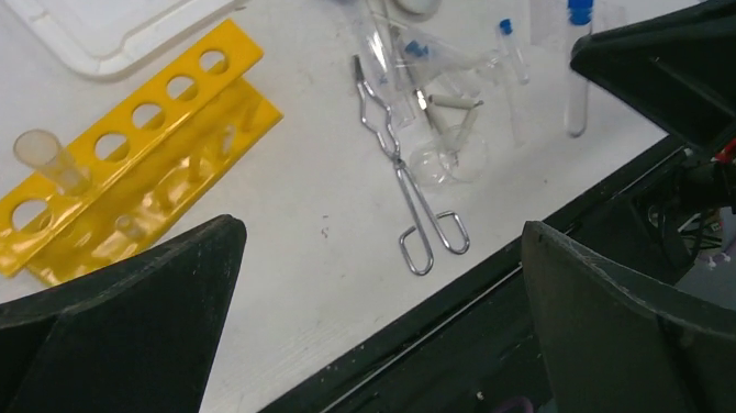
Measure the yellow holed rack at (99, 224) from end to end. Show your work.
Actual size ≈ 23.7 cm
Edges: (9, 275), (247, 83)
Size in pixels = √((247 - 9)² + (275 - 83)²) = 306 px
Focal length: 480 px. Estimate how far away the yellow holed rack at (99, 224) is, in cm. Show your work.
Distance from the camera = focal length × actual size / size in pixels = 480 × 23.7 / 306 = 37.2 cm
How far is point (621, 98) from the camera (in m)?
0.239
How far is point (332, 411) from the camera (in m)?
0.430
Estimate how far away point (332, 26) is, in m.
0.506
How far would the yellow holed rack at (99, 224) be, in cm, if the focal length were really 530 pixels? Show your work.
Distance from the camera = focal length × actual size / size in pixels = 530 × 23.7 / 306 = 41.0 cm
